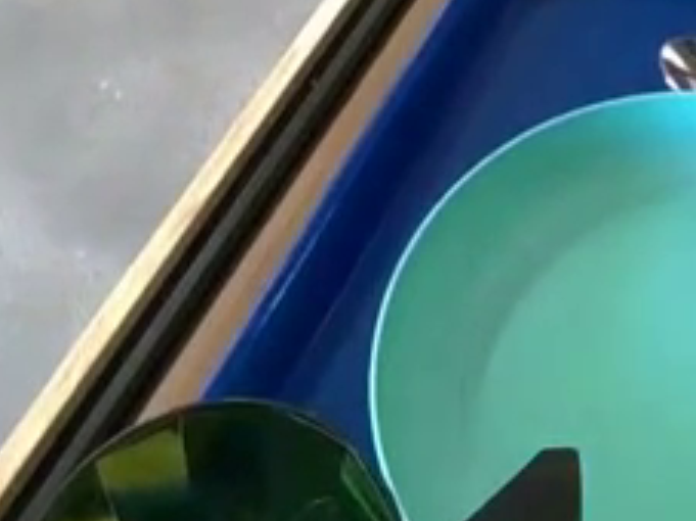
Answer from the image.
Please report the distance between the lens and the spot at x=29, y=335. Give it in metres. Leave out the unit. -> 1.55
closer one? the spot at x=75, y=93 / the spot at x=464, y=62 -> spot at x=464, y=62
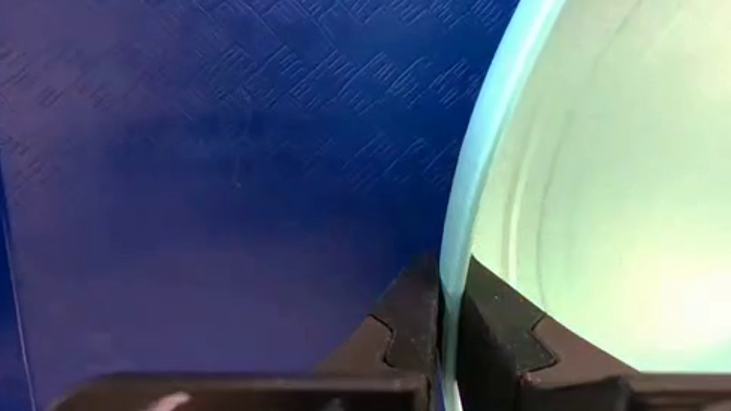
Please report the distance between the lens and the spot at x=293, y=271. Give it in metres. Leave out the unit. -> 0.14
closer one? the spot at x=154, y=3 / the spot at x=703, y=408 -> spot at x=703, y=408
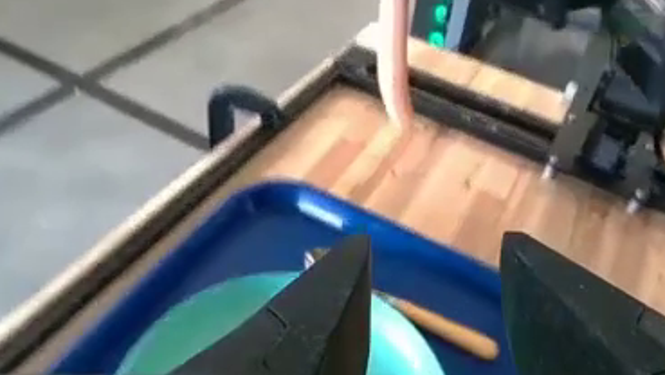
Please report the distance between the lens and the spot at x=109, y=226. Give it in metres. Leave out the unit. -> 1.75
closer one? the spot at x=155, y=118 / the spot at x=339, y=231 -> spot at x=339, y=231
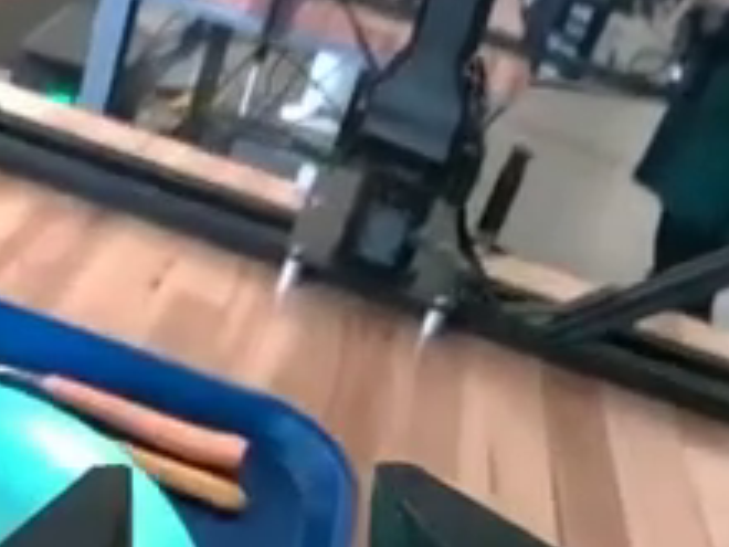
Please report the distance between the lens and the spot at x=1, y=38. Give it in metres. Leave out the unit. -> 3.93
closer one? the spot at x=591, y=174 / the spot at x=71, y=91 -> spot at x=71, y=91
